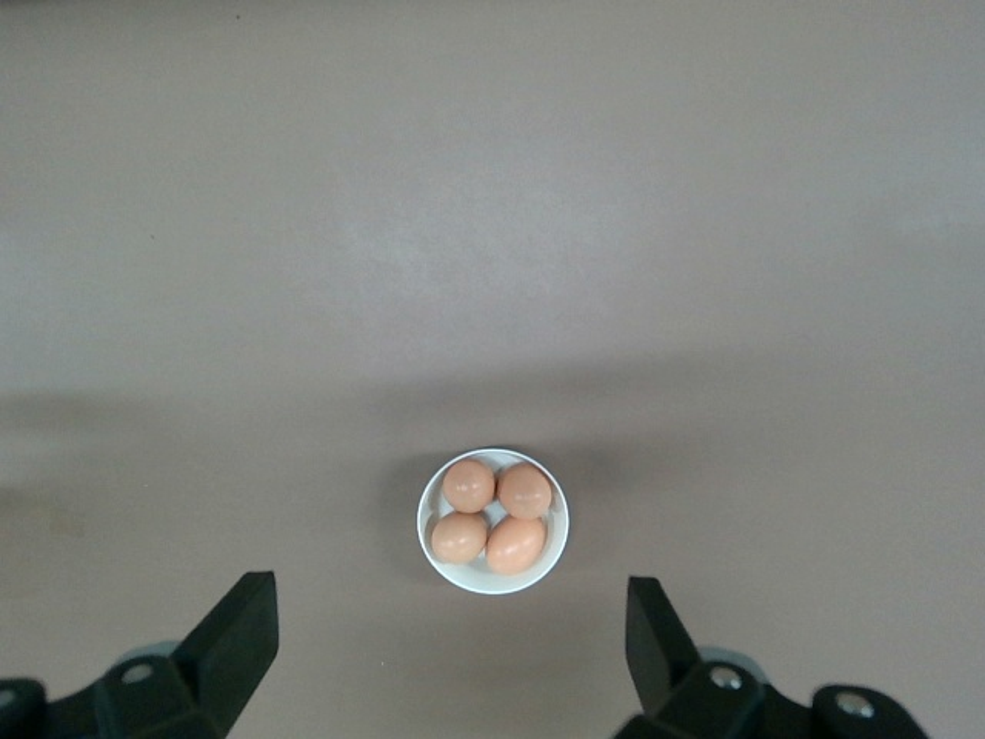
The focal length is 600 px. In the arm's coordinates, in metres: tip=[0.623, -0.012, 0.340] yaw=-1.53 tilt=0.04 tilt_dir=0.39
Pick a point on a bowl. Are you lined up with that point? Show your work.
Bowl: pixel (473, 576)
Spot straight below the gripper: (485, 409)
Offset right in the picture ~ -0.012 m
Offset up in the picture ~ -0.134 m
Picture right, in the arm's axes = (cos(yaw), sin(yaw)) = (cos(-1.53), sin(-1.53)) = (0.041, -0.999)
Picture up, in the arm's axes = (-sin(yaw), cos(yaw)) = (0.999, 0.041)
Move = offset right * picture right + offset up * picture up = -0.012 * (0.041, -0.999) + (-0.134) * (0.999, 0.041) = (-0.134, 0.006) m
Target = tip + move = (0.623, -0.012) + (-0.134, 0.006) = (0.489, -0.006) m
Length of the move = sqrt((-0.134)**2 + 0.006**2) = 0.134 m
Lined up (within 0.02 m)? 0.134 >= 0.02, so no
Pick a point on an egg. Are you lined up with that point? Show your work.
Egg: pixel (517, 539)
Spot straight below the gripper: (485, 409)
Offset right in the picture ~ 0.025 m
Offset up in the picture ~ -0.097 m
Picture right, in the arm's axes = (cos(yaw), sin(yaw)) = (cos(-1.53), sin(-1.53)) = (0.041, -0.999)
Picture up, in the arm's axes = (-sin(yaw), cos(yaw)) = (0.999, 0.041)
Move = offset right * picture right + offset up * picture up = 0.025 * (0.041, -0.999) + (-0.097) * (0.999, 0.041) = (-0.096, -0.029) m
Target = tip + move = (0.623, -0.012) + (-0.096, -0.029) = (0.527, -0.041) m
Length of the move = sqrt((-0.096)**2 + (-0.029)**2) = 0.100 m
Lined up (within 0.02 m)? 0.100 >= 0.02, so no
